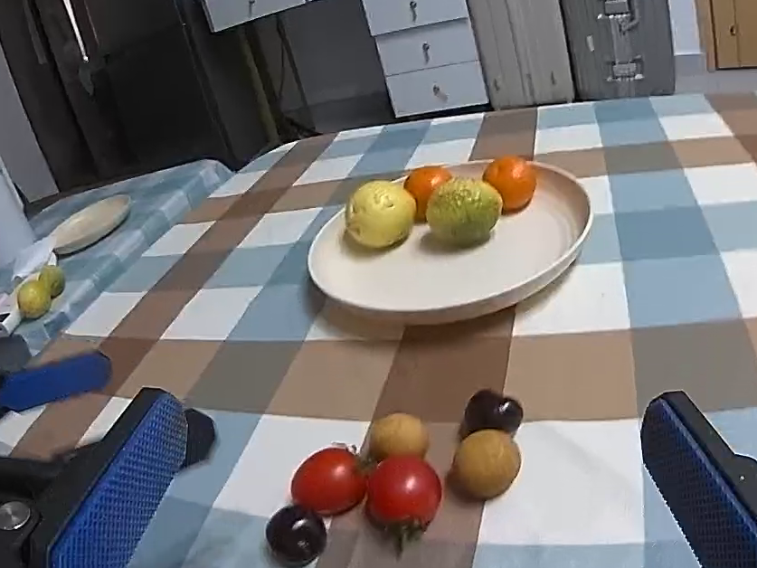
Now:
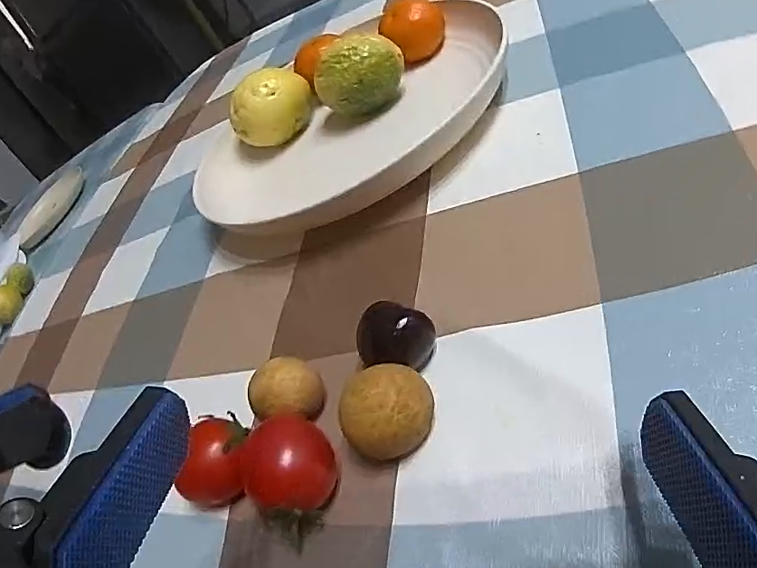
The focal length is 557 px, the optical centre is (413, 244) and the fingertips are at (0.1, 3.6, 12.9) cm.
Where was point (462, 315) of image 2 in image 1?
[539, 410]
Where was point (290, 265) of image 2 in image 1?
[391, 348]
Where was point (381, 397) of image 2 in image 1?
[494, 450]
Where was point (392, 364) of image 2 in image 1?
[499, 430]
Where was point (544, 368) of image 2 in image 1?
[596, 455]
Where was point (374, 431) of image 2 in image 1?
[486, 473]
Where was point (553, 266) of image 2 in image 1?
[606, 390]
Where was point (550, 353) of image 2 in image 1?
[601, 446]
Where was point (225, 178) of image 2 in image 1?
[335, 263]
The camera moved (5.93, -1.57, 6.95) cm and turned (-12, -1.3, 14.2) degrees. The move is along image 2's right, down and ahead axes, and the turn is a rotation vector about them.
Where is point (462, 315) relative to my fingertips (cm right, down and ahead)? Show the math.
Match in image 1: (539, 410)
Lens distortion: too large to triangulate
Depth ~ 18.8 cm
Right of the camera = (x - centre x) * depth / focal length = (462 - 413) * 18.8 / 557 = 1.7 cm
Down from the camera = (y - centre y) * depth / focal length = (315 - 244) * 18.8 / 557 = 2.4 cm
From the fingertips = (right, down, depth) - fingertips = (1.7, 2.4, 18.8) - (0.1, 3.6, 12.9) = (1.6, -1.2, 5.9) cm
Between the fingers? no
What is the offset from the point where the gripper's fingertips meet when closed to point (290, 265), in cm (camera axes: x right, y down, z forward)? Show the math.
Match in image 1: (391, 348)
Lens distortion: small
With the camera's turn undone = (391, 348) rotated by (12, 1.3, -14.2) degrees = (415, 232)
Shift in x = 415 - 290 = 125 px
Pixels from centre = 415 - 413 = 2 px
Depth = (focal length * move right - pixels from centre * move ahead) / shift = (557 * 5.93 - 2 * 6.95) / 125 = (3303.01 - 13.9) / 125 = 3289.11 / 125 = 26.3 cm
Right of the camera = (x - centre x) * depth / focal length = (290 - 413) * 26.3 / 557 = -5.8 cm
Down from the camera = (y - centre y) * depth / focal length = (265 - 244) * 26.3 / 557 = 1.0 cm
From the fingertips = (right, down, depth) - fingertips = (-5.8, 1.0, 26.3) - (0.1, 3.6, 12.9) = (-5.9, -2.6, 13.4) cm
Between the fingers? no
